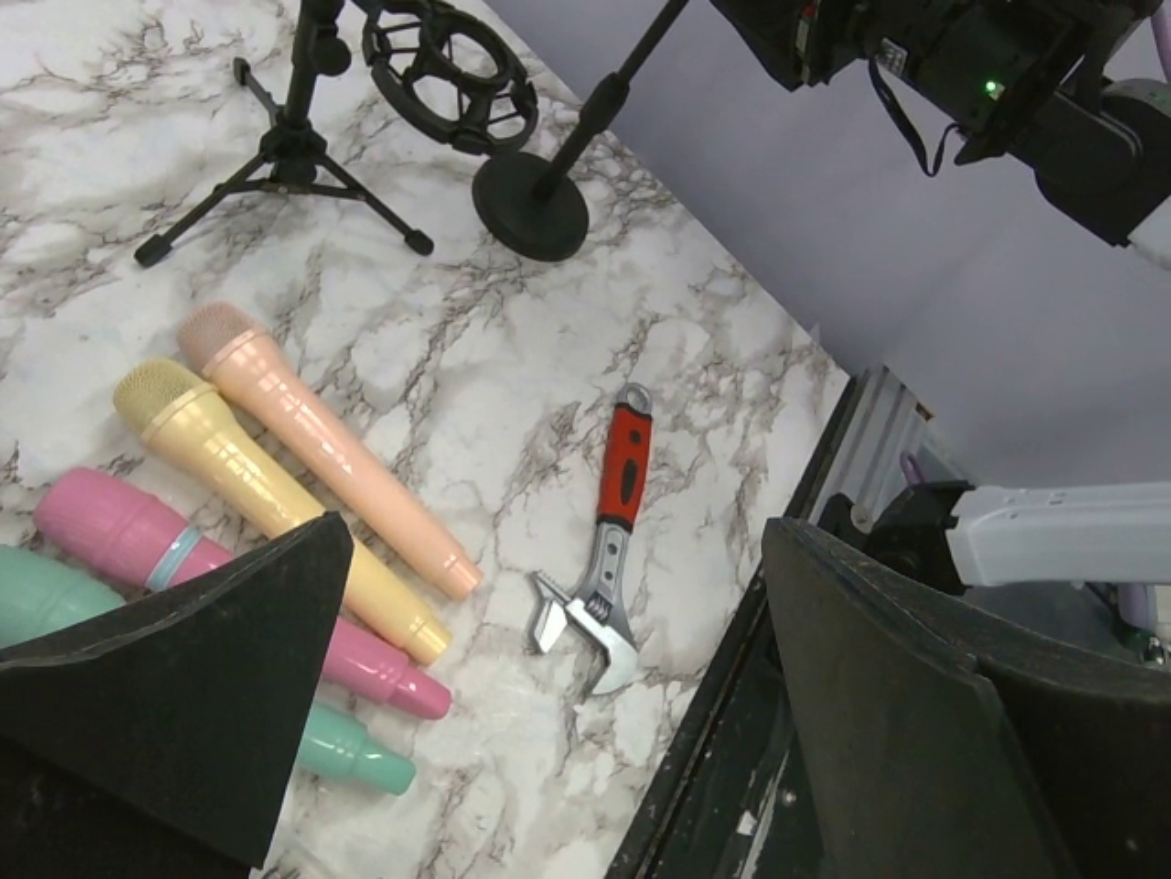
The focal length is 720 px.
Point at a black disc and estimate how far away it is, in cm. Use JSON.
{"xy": [546, 229], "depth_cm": 62.2}
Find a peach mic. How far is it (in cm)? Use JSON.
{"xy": [225, 343], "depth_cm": 40.9}
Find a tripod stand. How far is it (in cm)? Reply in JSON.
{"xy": [290, 145], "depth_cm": 46.3}
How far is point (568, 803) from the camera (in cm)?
45.3
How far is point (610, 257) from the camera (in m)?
0.671
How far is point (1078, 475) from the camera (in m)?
0.781
